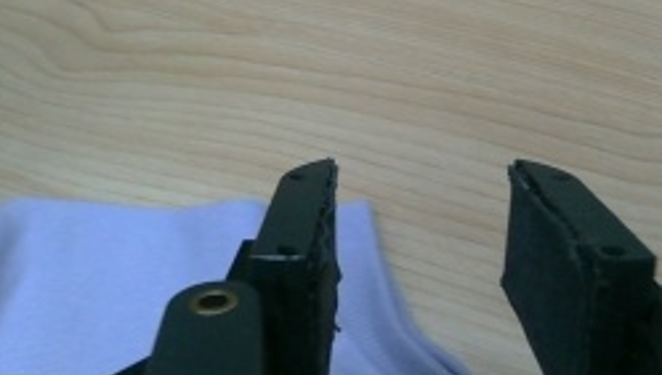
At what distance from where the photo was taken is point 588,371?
0.075m

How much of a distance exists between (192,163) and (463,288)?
0.320 ft

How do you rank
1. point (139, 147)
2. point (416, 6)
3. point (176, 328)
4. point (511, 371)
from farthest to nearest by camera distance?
point (416, 6)
point (139, 147)
point (511, 371)
point (176, 328)

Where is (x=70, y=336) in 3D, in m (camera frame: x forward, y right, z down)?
(0.163, -0.070, 0.040)

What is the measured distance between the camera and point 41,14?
259 millimetres

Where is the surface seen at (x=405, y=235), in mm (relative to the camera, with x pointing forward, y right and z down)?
(167, 22, 14)

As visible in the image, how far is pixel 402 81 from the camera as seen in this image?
0.662 ft

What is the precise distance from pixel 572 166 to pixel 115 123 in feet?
0.514

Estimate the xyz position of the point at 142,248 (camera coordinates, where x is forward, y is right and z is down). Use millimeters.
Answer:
(176, -55, 18)

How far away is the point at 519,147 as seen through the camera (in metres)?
0.177

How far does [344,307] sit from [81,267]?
80 millimetres

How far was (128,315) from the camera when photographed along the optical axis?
0.164 metres

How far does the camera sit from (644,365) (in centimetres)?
7.1

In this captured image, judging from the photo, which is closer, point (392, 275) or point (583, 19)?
point (392, 275)

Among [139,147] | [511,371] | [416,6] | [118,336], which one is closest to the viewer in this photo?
[511,371]

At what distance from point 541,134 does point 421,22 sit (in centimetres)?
6.8

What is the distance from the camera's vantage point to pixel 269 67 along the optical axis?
0.217m

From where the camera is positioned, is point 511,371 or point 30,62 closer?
point 511,371

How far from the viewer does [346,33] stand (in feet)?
0.725

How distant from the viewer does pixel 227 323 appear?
68mm

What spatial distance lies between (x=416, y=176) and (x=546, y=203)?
0.298 ft

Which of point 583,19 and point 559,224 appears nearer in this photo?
point 559,224

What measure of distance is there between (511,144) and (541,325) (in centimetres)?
10.0
